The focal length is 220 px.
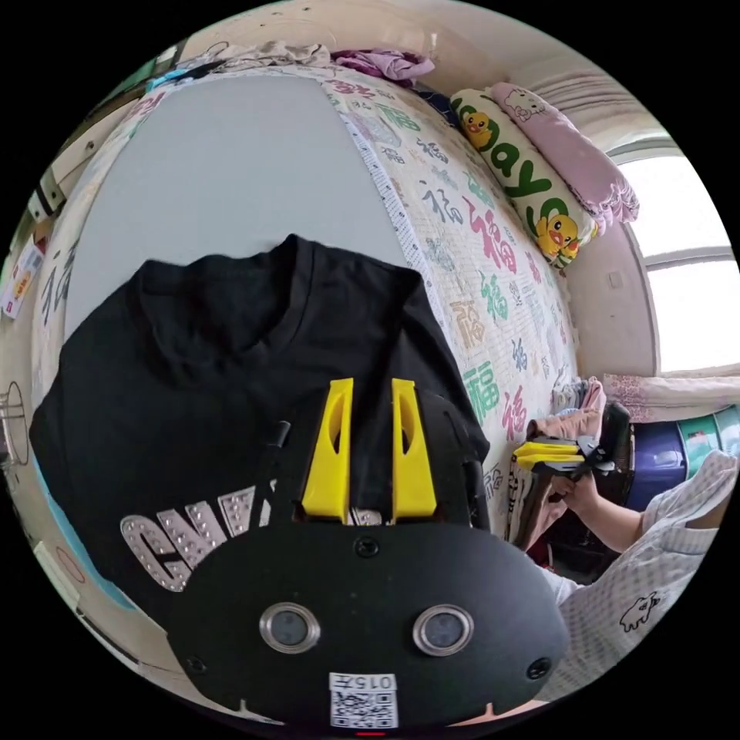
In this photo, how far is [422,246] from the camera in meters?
0.289

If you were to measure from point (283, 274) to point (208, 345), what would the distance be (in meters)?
0.091

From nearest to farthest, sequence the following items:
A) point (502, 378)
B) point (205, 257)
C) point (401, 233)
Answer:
1. point (205, 257)
2. point (401, 233)
3. point (502, 378)

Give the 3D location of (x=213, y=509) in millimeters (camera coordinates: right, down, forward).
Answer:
(-140, 117, 139)

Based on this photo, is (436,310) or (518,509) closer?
(436,310)

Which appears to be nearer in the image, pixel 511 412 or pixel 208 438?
pixel 208 438

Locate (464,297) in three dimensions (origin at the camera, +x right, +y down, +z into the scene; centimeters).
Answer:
(15.3, -13.1, 32.5)

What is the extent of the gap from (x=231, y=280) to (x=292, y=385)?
104mm

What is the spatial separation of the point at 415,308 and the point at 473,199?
468 millimetres

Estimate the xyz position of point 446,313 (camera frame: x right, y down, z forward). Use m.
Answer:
(0.110, -0.094, 0.300)

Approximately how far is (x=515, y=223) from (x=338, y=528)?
941mm

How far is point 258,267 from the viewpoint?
0.545ft

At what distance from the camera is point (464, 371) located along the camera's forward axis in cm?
31.1

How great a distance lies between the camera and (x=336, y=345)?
0.663 ft

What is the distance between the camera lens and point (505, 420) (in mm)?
365

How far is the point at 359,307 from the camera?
0.214 metres

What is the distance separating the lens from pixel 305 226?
0.198 meters

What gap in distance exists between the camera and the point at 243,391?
6.32 inches

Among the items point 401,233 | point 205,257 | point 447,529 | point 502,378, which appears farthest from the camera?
point 502,378

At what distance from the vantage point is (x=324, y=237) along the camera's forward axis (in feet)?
0.683

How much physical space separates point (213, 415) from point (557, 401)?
78.1cm

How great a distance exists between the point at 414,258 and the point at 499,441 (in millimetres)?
348

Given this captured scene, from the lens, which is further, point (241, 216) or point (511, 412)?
point (511, 412)
